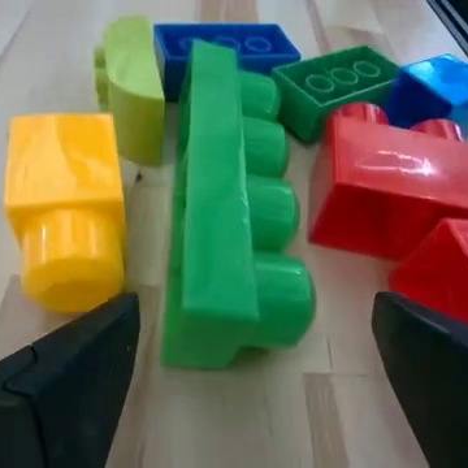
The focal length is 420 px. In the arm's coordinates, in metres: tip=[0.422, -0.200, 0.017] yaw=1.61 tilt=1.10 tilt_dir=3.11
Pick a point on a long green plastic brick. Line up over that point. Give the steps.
Long green plastic brick: at (241, 290)
Going straight down, the gripper lands at: (264, 311)
Gap right in the image ≈ -0.008 m
Gap up in the image ≈ -0.004 m
Image right, in the arm's axes = (cos(yaw), sin(yaw)) = (cos(1.61), sin(1.61)) = (-0.039, 0.999)
Image up, in the arm's axes = (-sin(yaw), cos(yaw)) = (-0.999, -0.039)
Move = gap right * image right + gap up * image up = -0.008 * (-0.039, 0.999) + (-0.004) * (-0.999, -0.039) = (0.004, -0.008) m
Goal = tip + move = (0.422, -0.200) + (0.004, -0.008) = (0.426, -0.208) m
Length of the move = sqrt(0.004^2 + (-0.008)^2) = 0.009 m
Lined up already (within 0.02 m)? 0.009 < 0.02, so yes
